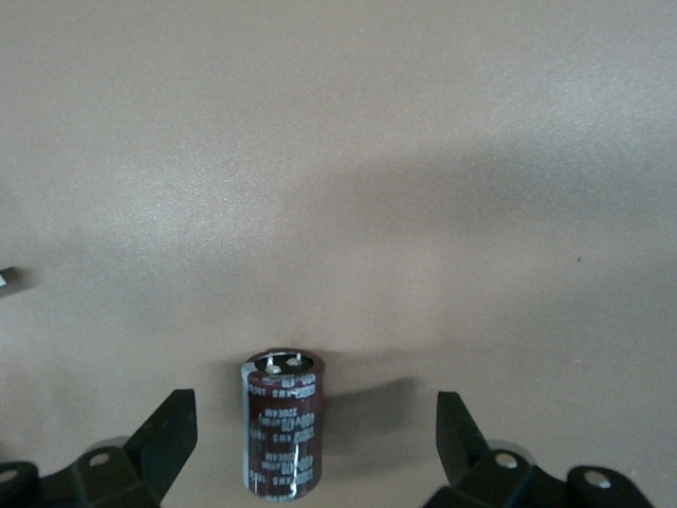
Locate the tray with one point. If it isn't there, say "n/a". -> n/a
I want to know how far the dark brown capacitor is from the camera. Use m. If it isn't there, say "n/a". -> The dark brown capacitor is at a depth of 0.139 metres.
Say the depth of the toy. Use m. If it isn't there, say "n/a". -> n/a
